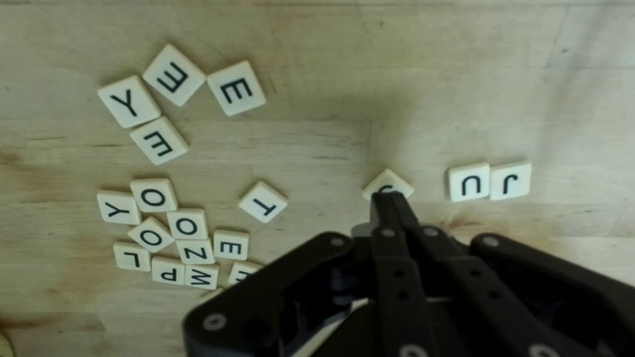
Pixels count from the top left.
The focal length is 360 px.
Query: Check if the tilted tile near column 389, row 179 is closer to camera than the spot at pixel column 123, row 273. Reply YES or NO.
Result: YES
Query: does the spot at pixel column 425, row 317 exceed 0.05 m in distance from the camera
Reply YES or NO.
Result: YES
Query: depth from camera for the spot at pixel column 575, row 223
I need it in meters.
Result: Depth: 0.194 m.
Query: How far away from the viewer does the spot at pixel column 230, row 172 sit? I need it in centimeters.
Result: The spot at pixel column 230, row 172 sits about 17.7 cm away.
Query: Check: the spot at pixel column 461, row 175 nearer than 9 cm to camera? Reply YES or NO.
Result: NO
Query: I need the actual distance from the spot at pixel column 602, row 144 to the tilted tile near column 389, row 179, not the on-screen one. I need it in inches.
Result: About 3.8 in.
